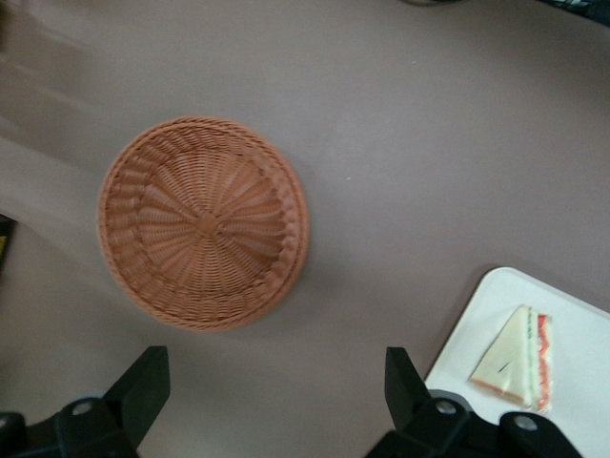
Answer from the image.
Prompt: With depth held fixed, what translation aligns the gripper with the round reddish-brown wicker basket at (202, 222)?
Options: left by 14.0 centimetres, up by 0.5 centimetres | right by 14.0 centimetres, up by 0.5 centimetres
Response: left by 14.0 centimetres, up by 0.5 centimetres

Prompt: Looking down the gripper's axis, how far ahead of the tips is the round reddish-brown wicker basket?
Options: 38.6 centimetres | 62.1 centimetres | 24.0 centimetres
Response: 38.6 centimetres

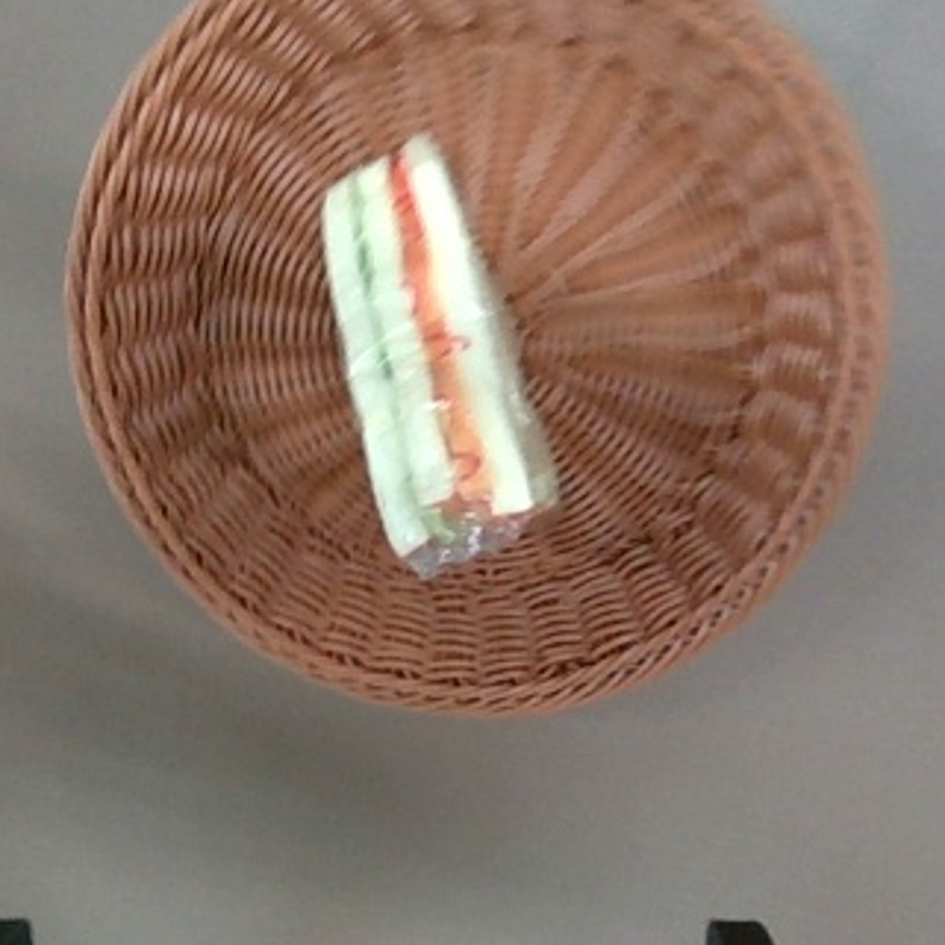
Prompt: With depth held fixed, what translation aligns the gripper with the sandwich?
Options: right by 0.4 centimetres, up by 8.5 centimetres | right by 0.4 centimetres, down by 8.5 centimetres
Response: right by 0.4 centimetres, up by 8.5 centimetres

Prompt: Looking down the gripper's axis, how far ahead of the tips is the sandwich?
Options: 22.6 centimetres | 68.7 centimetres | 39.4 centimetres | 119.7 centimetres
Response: 22.6 centimetres

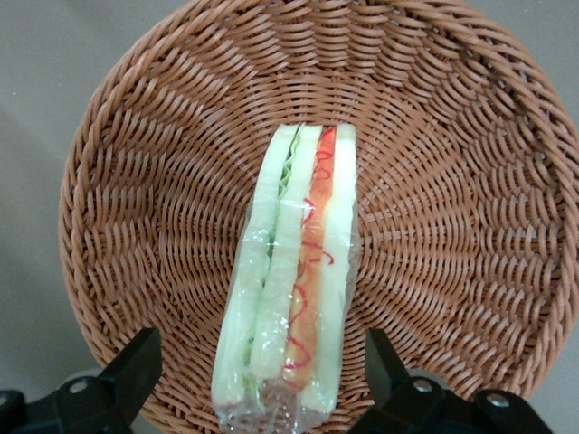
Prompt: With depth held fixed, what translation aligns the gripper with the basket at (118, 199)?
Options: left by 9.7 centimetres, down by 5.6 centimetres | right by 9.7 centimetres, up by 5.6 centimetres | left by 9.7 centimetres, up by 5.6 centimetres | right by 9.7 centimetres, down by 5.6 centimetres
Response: left by 9.7 centimetres, up by 5.6 centimetres

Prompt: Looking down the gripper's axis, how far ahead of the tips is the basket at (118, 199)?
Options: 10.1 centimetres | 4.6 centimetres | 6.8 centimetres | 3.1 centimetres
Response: 6.8 centimetres

